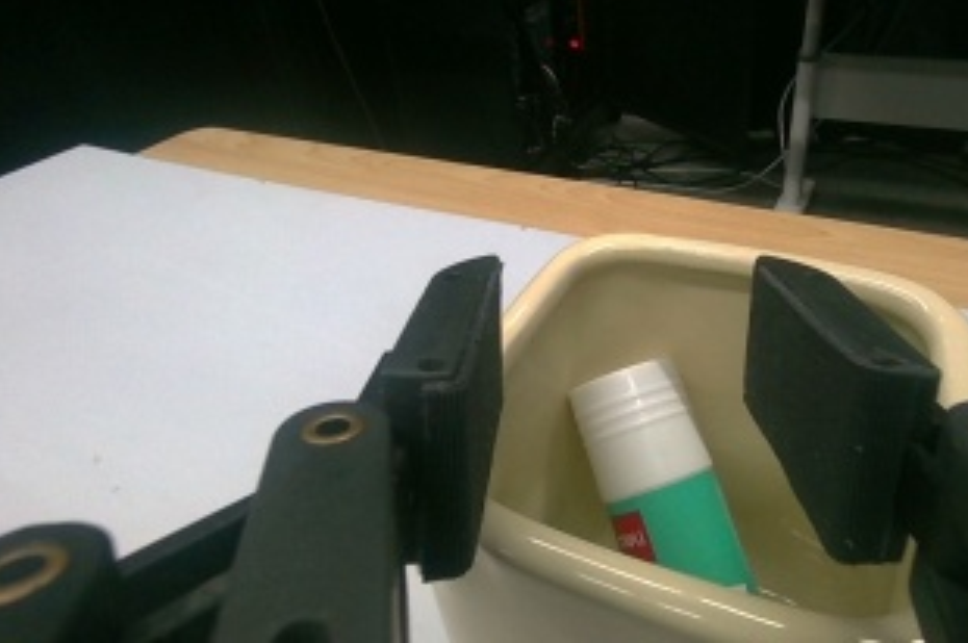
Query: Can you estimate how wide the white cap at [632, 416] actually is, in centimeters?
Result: Just about 2.3 cm.
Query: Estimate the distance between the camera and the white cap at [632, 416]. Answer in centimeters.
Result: Estimated at 14.1 cm.
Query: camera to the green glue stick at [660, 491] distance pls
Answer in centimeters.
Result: It's roughly 13.5 cm from the lens.
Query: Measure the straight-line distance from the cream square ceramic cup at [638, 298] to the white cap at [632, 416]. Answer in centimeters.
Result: Around 2.6 cm.
